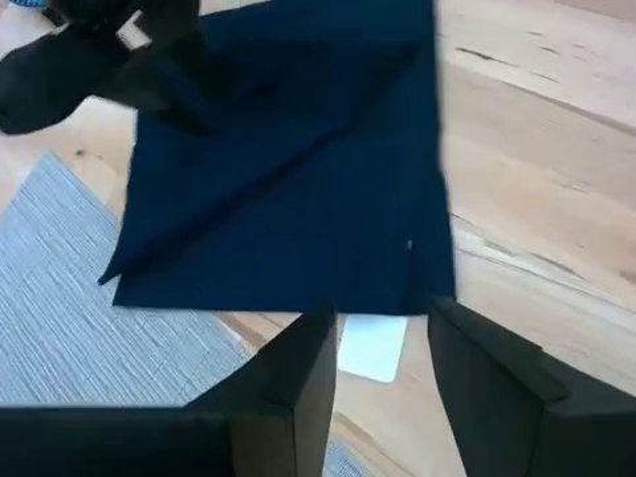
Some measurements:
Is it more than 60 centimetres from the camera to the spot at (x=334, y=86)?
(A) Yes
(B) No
(B)
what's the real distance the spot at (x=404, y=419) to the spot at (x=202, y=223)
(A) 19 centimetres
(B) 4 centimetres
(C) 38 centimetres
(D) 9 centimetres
(A)
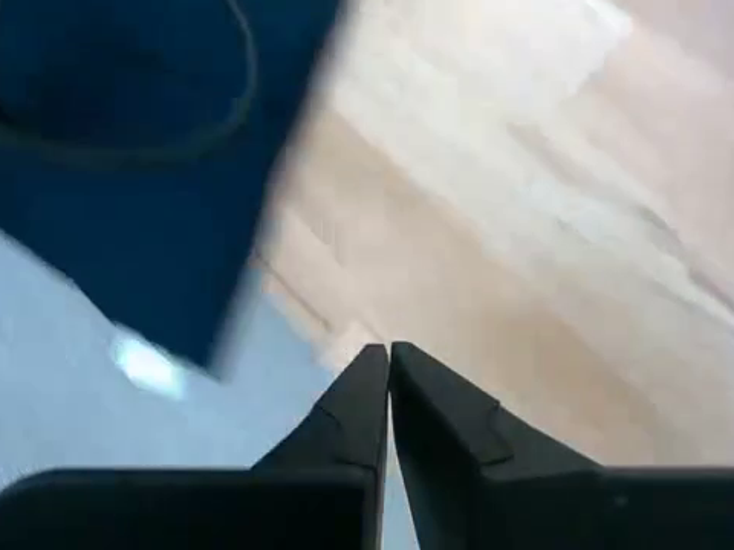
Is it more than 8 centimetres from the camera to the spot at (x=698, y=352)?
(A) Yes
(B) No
(A)
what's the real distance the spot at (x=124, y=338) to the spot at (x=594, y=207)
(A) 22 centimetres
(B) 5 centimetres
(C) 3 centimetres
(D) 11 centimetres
(A)
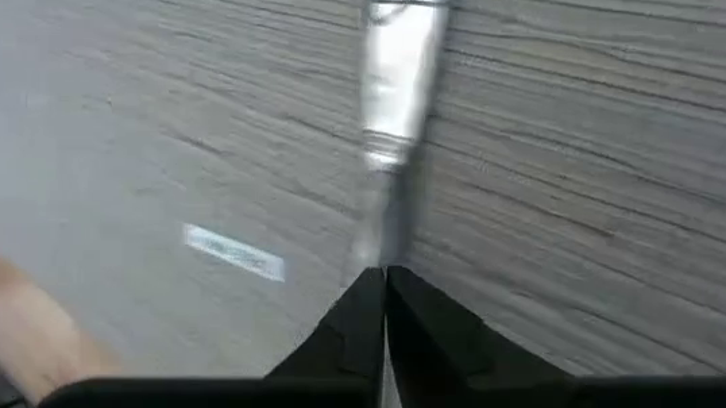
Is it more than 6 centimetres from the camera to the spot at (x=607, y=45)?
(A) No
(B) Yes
(B)
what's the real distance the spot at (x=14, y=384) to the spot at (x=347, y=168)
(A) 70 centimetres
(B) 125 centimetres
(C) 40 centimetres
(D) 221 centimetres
(C)
